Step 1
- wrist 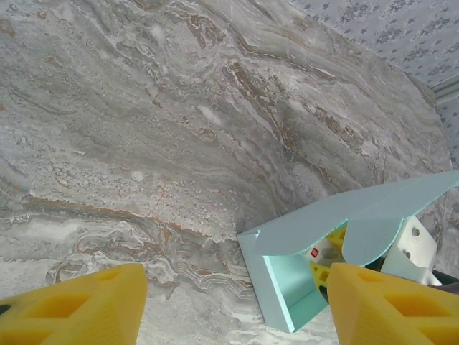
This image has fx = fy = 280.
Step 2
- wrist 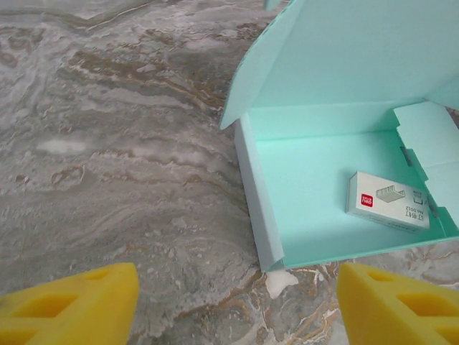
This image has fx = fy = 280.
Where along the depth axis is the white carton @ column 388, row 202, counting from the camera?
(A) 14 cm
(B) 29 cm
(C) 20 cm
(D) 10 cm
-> C
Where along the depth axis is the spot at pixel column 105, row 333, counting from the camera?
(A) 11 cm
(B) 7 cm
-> B
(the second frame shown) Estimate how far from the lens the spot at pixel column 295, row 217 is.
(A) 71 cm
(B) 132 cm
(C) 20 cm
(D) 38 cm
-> C
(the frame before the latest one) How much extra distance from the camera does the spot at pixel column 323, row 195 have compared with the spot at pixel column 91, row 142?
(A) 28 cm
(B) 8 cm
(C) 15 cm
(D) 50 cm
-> C
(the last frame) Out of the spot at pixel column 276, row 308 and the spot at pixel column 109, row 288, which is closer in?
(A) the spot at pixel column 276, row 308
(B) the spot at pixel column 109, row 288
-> B
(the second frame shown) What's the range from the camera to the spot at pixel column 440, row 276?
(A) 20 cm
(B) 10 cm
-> A
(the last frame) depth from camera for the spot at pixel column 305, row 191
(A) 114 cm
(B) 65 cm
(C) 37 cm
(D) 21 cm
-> D
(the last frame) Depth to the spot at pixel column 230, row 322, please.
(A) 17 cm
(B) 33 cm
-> A
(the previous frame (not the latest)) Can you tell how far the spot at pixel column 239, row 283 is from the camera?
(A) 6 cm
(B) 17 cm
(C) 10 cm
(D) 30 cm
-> D
